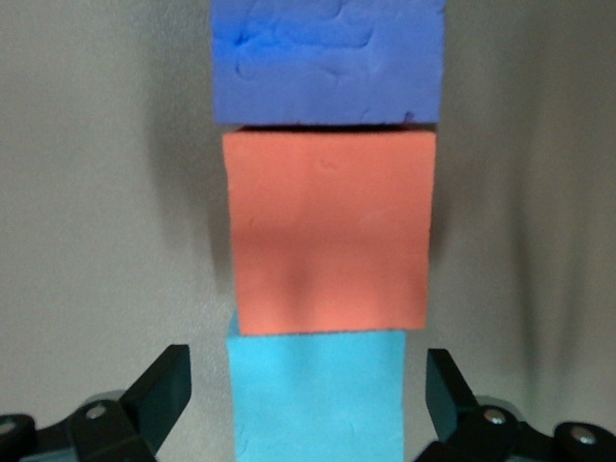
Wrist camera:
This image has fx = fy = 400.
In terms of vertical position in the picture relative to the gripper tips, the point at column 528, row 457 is further down.
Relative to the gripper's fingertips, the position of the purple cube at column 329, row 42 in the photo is higher.
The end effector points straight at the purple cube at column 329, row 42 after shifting 0.9 cm right and 11.3 cm up.
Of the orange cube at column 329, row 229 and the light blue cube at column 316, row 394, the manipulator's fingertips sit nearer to the light blue cube.
